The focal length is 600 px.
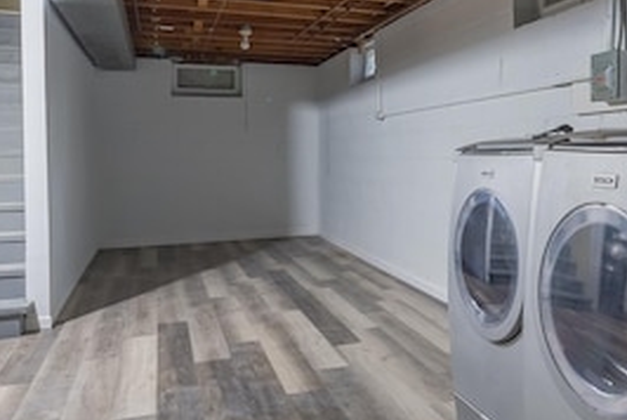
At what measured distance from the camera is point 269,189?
313 inches

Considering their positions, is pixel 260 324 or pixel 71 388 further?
pixel 260 324

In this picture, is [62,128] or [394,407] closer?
[394,407]

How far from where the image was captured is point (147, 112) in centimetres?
754

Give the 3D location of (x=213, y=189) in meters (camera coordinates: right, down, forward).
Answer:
(-1.14, -0.29, 7.79)

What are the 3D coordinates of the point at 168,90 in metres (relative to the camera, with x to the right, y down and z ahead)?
(-1.65, -1.48, 7.58)

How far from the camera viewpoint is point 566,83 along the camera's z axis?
9.06 feet

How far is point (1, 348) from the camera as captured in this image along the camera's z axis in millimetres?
3865

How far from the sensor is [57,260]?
445cm

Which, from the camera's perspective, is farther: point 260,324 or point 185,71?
point 185,71

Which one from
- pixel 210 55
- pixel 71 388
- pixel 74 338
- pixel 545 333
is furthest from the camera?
pixel 210 55

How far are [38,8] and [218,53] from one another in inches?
132

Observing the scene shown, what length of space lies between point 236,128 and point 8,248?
365 cm

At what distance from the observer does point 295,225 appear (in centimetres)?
804

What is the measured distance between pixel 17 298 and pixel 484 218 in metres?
3.39

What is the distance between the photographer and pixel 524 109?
3181 millimetres

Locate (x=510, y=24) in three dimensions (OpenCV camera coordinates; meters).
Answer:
(1.18, -1.10, 3.31)

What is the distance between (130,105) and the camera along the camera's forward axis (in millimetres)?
7500

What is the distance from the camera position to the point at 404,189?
5.05m

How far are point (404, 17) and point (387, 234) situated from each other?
1939mm

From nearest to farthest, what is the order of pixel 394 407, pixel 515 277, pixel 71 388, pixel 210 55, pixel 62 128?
pixel 515 277, pixel 394 407, pixel 71 388, pixel 62 128, pixel 210 55

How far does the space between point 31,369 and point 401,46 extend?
11.4 ft

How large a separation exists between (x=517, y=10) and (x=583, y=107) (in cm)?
92
